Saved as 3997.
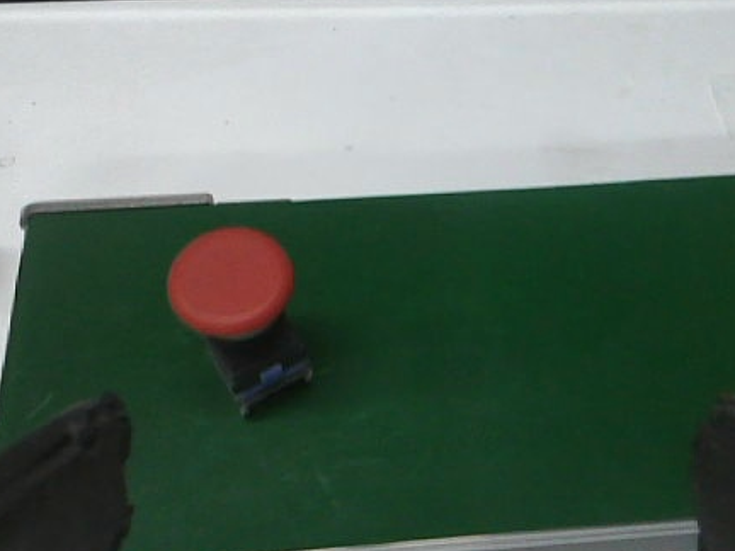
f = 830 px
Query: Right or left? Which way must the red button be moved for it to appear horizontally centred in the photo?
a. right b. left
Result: a
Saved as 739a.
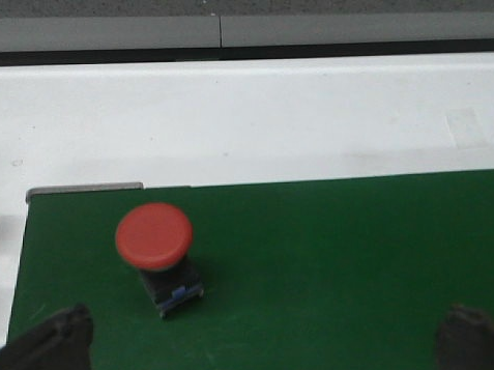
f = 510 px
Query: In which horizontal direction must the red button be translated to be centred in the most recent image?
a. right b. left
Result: a
